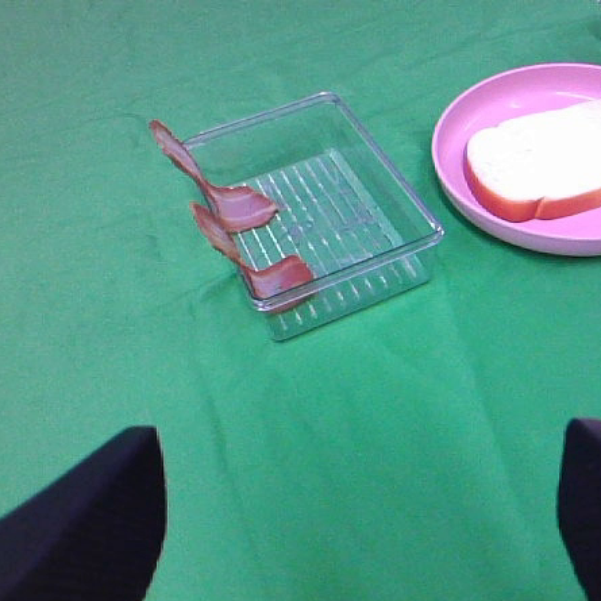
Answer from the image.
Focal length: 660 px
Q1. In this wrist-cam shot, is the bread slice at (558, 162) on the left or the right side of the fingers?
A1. Right.

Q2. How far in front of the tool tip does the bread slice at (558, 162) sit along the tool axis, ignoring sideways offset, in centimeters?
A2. 39.7 centimeters.

